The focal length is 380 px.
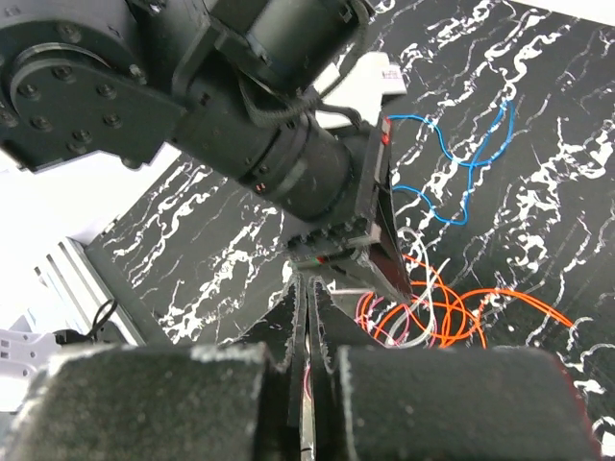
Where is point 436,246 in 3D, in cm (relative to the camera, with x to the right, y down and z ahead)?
(15.0, 1.4, 45.1)

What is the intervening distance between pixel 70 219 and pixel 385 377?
75.8 centimetres

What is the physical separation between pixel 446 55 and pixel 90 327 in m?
0.68

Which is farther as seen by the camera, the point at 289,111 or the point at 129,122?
the point at 289,111

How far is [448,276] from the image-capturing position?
0.43 m

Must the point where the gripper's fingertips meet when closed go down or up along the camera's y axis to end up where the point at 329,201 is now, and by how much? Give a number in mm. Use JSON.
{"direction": "up", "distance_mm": 40}

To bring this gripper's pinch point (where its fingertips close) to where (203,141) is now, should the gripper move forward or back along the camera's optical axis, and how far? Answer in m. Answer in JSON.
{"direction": "forward", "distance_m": 0.037}

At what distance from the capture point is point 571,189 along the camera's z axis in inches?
16.79

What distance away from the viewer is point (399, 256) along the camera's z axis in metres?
0.27

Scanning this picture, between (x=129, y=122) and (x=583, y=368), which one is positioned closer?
(x=583, y=368)

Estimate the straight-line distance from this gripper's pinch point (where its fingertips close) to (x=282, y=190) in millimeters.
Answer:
80

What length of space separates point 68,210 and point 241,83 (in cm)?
60.9

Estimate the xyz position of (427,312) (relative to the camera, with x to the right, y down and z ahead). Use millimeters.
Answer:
(131, 88, 425)

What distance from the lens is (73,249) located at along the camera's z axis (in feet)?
2.12

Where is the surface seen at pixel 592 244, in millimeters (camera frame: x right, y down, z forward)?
(301, 10, 398)

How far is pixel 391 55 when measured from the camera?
1.937 feet

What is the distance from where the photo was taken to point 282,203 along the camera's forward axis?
0.23m

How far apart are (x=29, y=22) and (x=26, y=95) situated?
24 mm

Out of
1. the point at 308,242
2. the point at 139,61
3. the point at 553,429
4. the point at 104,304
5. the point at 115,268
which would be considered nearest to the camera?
the point at 553,429

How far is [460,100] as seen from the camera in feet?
1.70

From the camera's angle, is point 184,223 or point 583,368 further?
point 184,223

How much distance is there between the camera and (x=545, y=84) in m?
0.49

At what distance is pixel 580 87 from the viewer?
470 millimetres

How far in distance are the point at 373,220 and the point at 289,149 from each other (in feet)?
0.20

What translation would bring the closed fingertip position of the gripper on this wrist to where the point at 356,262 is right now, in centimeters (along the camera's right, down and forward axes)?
(2.9, -0.2, 8.0)

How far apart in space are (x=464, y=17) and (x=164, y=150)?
0.54 m

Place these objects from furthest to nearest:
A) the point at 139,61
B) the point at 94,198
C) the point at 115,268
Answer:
the point at 94,198, the point at 115,268, the point at 139,61
